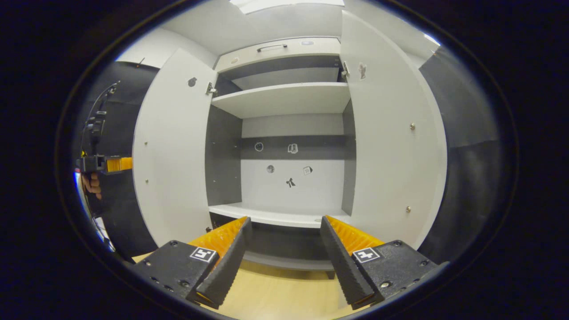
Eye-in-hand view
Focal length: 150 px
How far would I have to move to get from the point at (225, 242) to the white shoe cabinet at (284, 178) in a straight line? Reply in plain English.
It comes to 51.2cm.
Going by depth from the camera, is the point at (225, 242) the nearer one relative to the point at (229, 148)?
yes
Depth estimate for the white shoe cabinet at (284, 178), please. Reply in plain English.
I'd say 60.3cm.
